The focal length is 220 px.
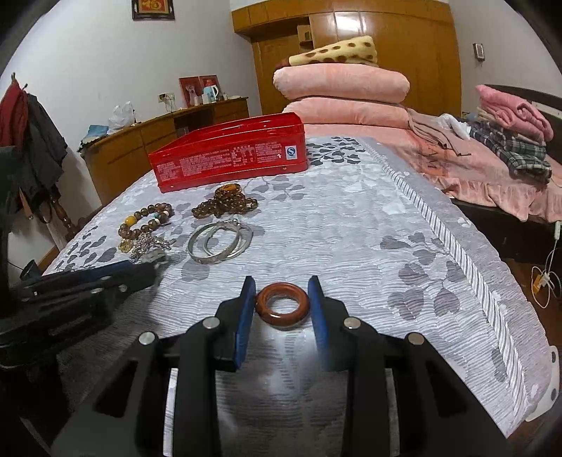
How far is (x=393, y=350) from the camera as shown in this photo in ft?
0.207

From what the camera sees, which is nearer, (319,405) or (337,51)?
(319,405)

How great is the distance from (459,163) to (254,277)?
872 millimetres

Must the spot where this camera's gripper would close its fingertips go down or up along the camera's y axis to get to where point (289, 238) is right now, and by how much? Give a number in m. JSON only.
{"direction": "up", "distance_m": 0.030}

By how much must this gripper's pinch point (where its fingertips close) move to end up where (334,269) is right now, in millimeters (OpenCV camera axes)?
(35, -10, 15)

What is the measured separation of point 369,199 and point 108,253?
0.998ft

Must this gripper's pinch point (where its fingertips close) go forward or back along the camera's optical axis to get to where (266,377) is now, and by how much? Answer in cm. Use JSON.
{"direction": "back", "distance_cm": 4.2}

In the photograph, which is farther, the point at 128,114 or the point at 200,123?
the point at 200,123

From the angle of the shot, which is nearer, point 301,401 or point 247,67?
point 301,401

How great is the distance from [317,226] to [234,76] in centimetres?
374.1

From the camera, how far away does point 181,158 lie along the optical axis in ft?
0.933

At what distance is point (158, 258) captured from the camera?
0.170m

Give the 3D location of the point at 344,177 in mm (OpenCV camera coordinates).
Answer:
(82, -69, 269)

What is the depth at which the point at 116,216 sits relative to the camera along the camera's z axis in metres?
0.276

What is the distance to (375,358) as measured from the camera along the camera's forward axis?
0.057 metres

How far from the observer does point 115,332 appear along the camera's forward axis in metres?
0.110

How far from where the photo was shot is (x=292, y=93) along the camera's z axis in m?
0.906

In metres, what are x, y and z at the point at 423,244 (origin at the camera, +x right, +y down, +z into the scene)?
(0.114, 0.011, 0.147)

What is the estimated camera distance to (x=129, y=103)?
124.7 centimetres

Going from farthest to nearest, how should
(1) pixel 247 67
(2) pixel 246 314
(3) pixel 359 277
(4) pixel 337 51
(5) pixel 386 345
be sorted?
(1) pixel 247 67
(4) pixel 337 51
(3) pixel 359 277
(2) pixel 246 314
(5) pixel 386 345

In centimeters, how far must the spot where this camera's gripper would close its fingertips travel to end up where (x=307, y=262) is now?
3.3

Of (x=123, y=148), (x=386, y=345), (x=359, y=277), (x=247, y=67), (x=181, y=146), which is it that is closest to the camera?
(x=386, y=345)

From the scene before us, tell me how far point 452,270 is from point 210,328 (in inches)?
6.22

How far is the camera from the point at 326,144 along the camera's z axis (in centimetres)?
41.5

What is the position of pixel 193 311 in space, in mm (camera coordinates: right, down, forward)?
(-58, 53, 127)

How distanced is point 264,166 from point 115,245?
227mm

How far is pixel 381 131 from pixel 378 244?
83.8 cm
